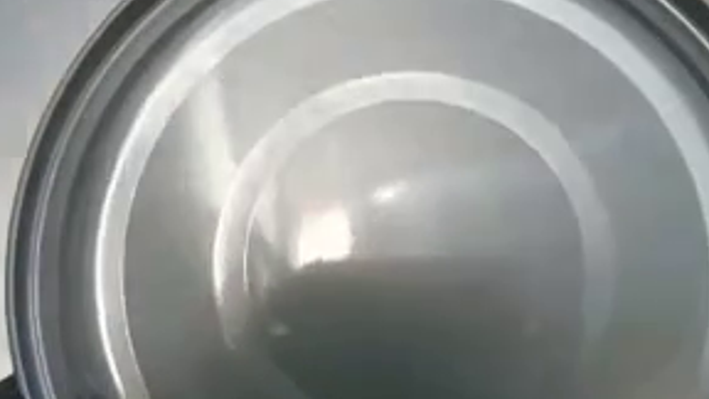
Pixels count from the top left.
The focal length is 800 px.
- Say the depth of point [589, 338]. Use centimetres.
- around 8.1 cm
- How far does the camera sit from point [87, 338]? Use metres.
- around 0.080 m
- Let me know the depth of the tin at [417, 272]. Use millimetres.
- around 81 mm
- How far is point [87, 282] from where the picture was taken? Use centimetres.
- around 8.1 cm
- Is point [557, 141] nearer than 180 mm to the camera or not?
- yes
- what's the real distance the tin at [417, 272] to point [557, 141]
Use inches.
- around 0.8 in
